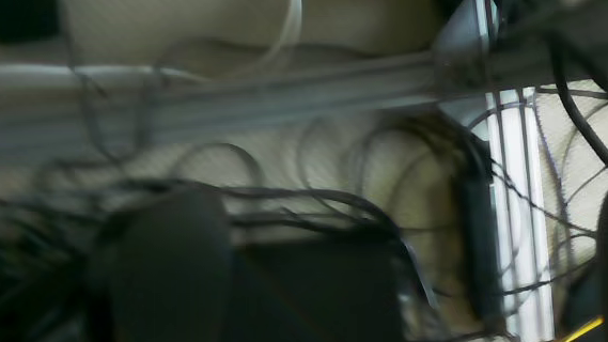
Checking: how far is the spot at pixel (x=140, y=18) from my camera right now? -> Its depth is about 0.77 meters.
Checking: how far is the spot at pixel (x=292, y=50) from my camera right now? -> Its depth is about 0.74 meters.
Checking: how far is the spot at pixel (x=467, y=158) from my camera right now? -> Its depth is about 0.72 meters.
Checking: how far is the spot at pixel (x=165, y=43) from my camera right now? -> Its depth is about 0.77 meters.
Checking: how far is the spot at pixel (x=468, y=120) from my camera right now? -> Its depth is about 0.70 meters.
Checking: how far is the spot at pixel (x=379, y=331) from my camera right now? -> Its depth is about 0.41 meters.
